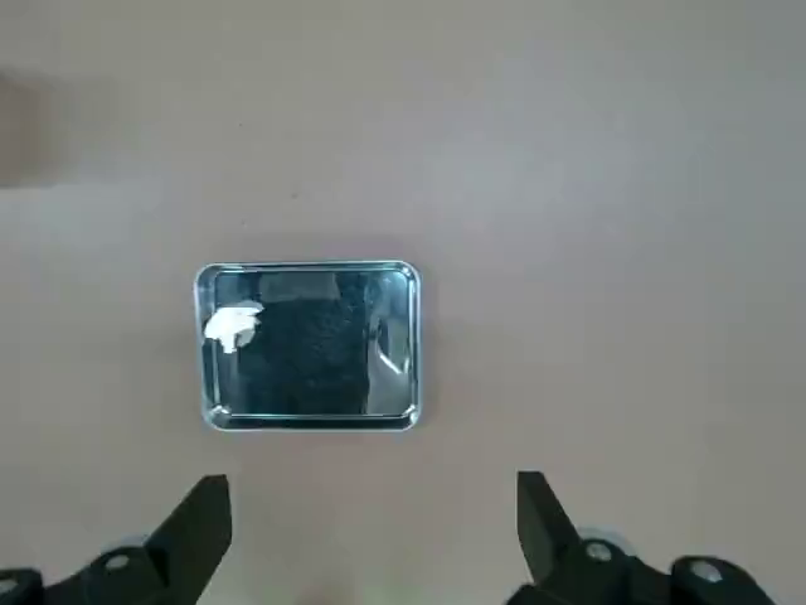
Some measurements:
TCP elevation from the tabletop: 42.9 cm
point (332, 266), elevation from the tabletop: 0.0 cm
